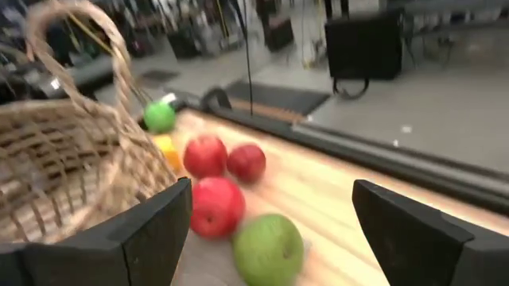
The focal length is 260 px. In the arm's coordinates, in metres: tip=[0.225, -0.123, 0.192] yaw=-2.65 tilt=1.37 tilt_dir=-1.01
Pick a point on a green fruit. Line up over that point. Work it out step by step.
Green fruit: pixel (267, 250)
Spot straight below the gripper: below the image
Gap right in the image ≈ -0.040 m
Gap up in the image ≈ 0.074 m
Image right, in the arm's axes = (cos(yaw), sin(yaw)) = (cos(-2.65), sin(-2.65)) = (-0.882, -0.472)
Image up, in the arm's axes = (-sin(yaw), cos(yaw)) = (0.472, -0.882)
Move = gap right × image right + gap up × image up = -0.040 × (-0.882, -0.472) + 0.074 × (0.472, -0.882) = (0.070, -0.046) m
Goal = tip + move = (0.225, -0.123) + (0.070, -0.046) = (0.295, -0.169) m
Length of the move = √(0.070² + (-0.046)²) = 0.084 m
Lined up before moving (within 0.02 m)? 0.084 ≥ 0.02, so no
